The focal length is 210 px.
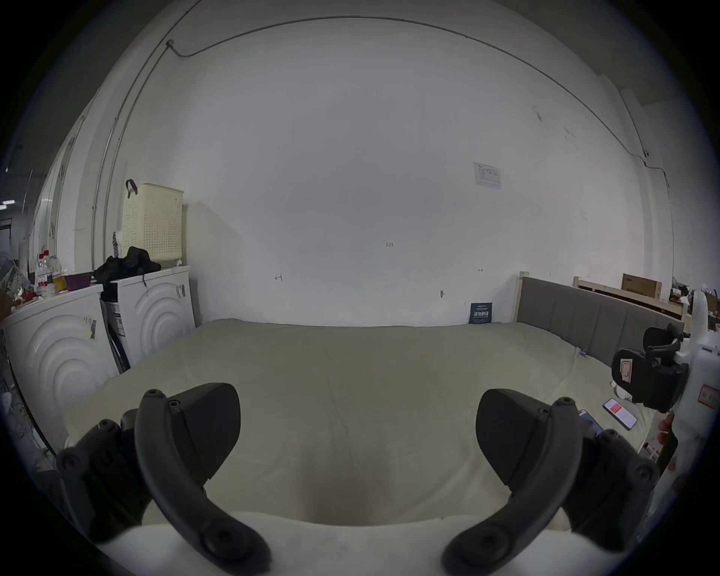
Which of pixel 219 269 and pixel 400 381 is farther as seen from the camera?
pixel 219 269

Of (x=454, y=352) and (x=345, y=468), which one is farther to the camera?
(x=454, y=352)

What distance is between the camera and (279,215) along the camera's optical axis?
113.4 centimetres

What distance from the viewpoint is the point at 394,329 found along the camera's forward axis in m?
1.153

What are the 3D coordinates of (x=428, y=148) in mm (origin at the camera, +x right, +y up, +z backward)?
(417, 867, -1087)

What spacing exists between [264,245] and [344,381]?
0.915 metres

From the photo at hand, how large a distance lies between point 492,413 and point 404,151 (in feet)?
4.471

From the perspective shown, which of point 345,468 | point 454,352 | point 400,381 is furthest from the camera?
point 454,352

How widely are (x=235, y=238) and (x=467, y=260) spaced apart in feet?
4.771

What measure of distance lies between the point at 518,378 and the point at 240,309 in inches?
58.79

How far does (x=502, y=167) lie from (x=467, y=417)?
1.536 metres

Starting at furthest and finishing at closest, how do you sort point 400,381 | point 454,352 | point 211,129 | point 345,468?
point 211,129 > point 454,352 > point 400,381 > point 345,468

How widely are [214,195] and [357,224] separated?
0.967 meters

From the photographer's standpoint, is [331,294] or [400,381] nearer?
[400,381]

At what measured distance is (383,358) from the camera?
2.688 ft

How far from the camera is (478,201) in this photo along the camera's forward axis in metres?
1.156

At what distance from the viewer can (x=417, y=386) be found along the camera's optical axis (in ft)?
2.056

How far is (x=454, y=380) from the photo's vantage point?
0.647 m

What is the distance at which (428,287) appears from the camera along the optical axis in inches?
48.81

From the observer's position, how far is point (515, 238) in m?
1.204

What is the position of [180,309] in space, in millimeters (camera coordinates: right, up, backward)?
(-1068, -120, -961)

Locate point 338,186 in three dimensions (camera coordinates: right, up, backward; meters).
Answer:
(-0.127, 0.583, -1.118)

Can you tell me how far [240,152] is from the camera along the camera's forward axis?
104.0 centimetres
